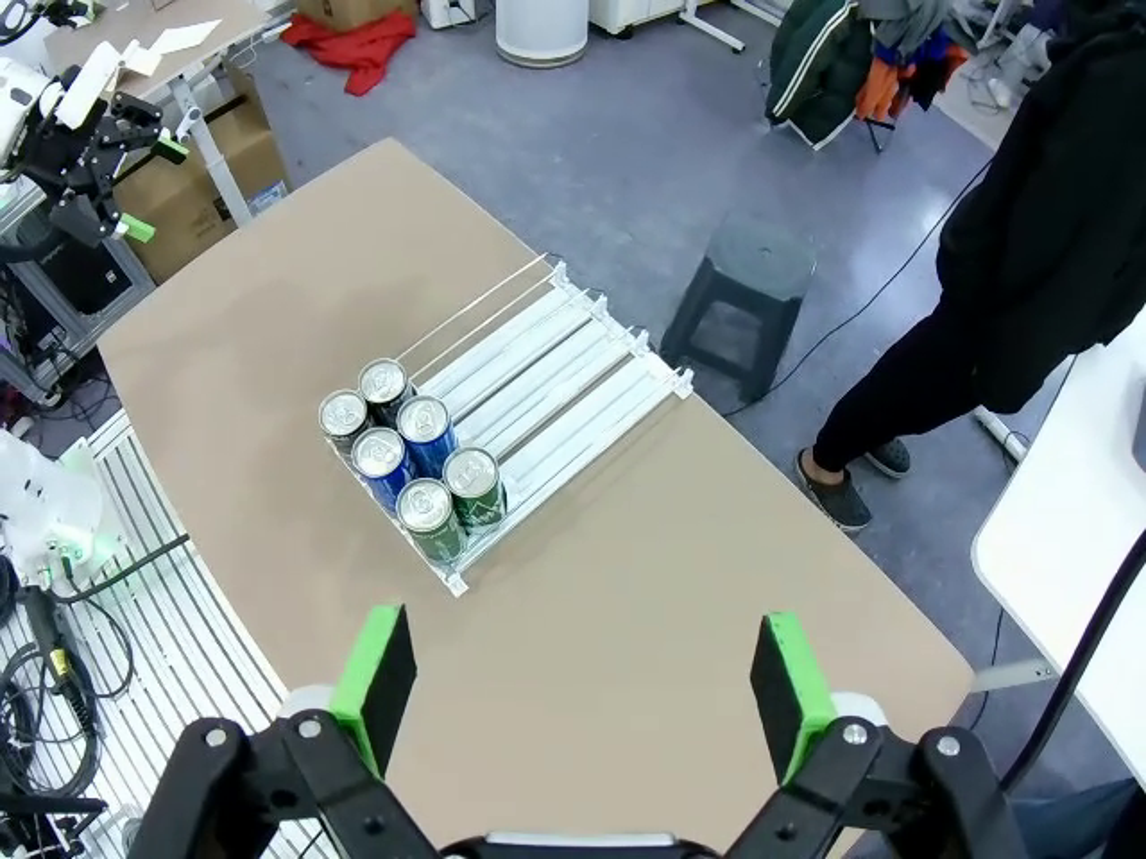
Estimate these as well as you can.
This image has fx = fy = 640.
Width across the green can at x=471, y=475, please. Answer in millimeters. 46
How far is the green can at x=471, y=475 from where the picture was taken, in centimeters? 59.2
